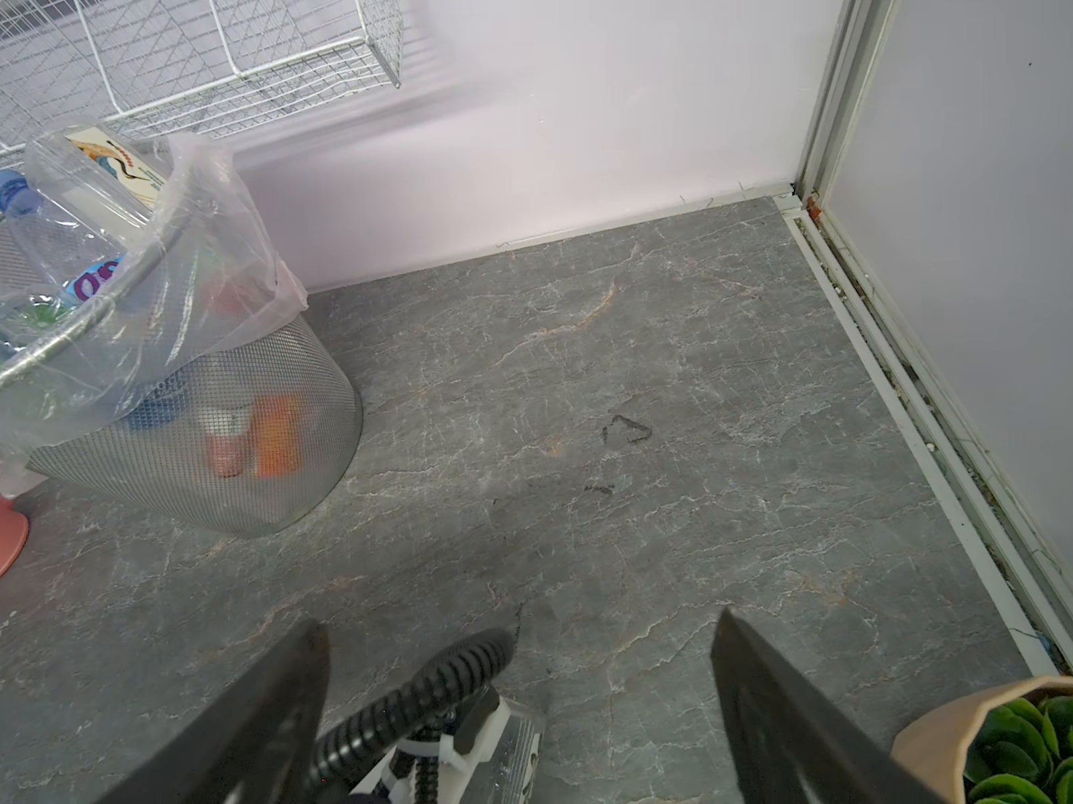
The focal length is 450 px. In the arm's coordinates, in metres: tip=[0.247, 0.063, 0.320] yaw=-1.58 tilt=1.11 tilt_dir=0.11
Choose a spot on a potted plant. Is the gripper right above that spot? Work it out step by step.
Potted plant: pixel (1043, 741)
Going straight down, the gripper lands at: (613, 709)
Gap right in the picture: about 0.193 m
Gap up in the picture: about -0.019 m
Picture right, in the arm's axes = (cos(yaw), sin(yaw)) = (cos(-1.58), sin(-1.58)) = (-0.009, -1.000)
Picture up, in the arm's axes = (-sin(yaw), cos(yaw)) = (1.000, -0.009)
Move = gap right * picture right + gap up * picture up = 0.193 * (-0.009, -1.000) + (-0.019) * (1.000, -0.009) = (-0.021, -0.193) m
Goal = tip + move = (0.247, 0.063) + (-0.021, -0.193) = (0.226, -0.130) m
Distance to move = sqrt((-0.021)^2 + (-0.193)^2) = 0.194 m
Lined up (within 0.02 m)? 0.194 >= 0.02, so no
